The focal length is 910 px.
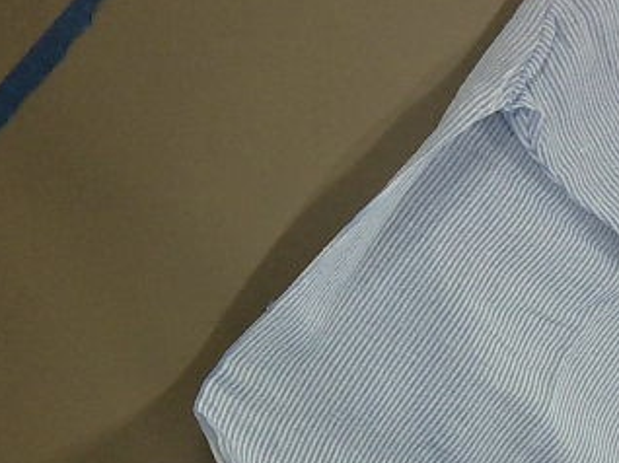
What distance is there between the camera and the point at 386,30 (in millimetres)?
367

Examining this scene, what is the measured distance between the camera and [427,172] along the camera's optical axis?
367mm

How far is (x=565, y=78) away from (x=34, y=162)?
0.716 ft

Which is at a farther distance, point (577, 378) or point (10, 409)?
point (577, 378)

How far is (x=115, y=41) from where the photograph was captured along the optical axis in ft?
1.094

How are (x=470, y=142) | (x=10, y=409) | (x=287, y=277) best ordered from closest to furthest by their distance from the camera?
(x=10, y=409) < (x=287, y=277) < (x=470, y=142)

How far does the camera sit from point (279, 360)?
340mm

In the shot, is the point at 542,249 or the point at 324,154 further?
the point at 542,249

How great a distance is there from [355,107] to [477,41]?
0.206 feet

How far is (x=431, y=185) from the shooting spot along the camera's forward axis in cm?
36.7

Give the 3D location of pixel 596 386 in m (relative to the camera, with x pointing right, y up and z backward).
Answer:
(0.126, -0.067, -0.386)

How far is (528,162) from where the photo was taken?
1.250 feet

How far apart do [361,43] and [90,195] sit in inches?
4.74

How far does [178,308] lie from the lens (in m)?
0.333

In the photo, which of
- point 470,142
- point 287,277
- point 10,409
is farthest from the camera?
point 470,142

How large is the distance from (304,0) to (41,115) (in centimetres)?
10.8

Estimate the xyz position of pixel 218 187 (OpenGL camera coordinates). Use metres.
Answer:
(-0.033, 0.016, -0.341)

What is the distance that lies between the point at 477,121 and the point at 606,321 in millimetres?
105

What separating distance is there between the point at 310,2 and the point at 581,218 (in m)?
0.144

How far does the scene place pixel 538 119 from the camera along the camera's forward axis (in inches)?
15.11

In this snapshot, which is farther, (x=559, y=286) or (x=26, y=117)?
(x=559, y=286)

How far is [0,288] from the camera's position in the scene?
1.036 ft

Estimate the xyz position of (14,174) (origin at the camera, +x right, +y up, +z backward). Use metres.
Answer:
(-0.100, 0.019, -0.320)
